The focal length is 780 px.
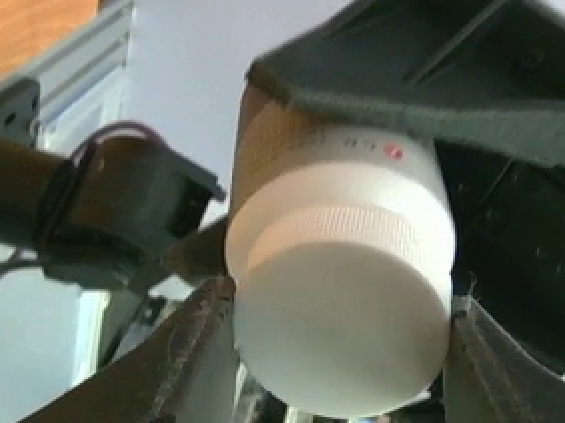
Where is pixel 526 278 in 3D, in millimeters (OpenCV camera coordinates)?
(73, 20, 229)

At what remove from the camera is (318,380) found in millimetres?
137

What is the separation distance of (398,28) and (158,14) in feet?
1.972

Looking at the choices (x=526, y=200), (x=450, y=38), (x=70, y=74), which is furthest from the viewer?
(x=70, y=74)

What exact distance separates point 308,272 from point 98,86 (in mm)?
620

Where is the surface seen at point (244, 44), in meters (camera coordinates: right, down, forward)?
(-0.035, -0.160, 0.753)

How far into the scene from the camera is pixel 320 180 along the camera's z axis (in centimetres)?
14.7

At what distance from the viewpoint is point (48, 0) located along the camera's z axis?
559 millimetres

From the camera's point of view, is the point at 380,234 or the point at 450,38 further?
the point at 450,38

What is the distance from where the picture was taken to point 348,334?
0.436 feet

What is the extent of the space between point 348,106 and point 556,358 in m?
0.115

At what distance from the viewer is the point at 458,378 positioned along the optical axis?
0.110m

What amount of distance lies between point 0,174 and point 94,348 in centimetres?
48.2

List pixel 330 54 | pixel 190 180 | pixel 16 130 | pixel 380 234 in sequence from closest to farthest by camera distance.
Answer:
pixel 380 234 → pixel 330 54 → pixel 190 180 → pixel 16 130

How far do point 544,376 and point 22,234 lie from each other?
412 mm

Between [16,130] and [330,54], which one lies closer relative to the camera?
[330,54]

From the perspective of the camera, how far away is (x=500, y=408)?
0.280 feet

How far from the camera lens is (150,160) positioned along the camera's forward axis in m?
0.457

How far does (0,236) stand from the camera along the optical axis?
1.548ft

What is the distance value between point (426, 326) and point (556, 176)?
10.5 centimetres

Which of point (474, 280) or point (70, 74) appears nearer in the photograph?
point (474, 280)

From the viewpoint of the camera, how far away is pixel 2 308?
0.640 meters

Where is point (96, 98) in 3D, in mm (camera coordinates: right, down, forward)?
(-165, -101, 716)
